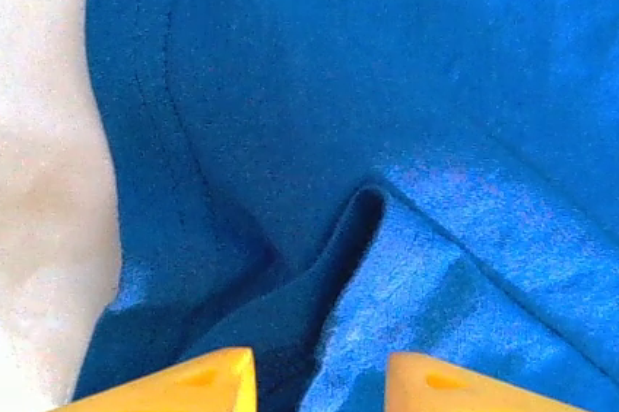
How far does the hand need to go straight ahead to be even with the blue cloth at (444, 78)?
~6.2 centimeters
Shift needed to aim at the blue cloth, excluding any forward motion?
2.9 centimeters to the right / 3.2 centimeters up
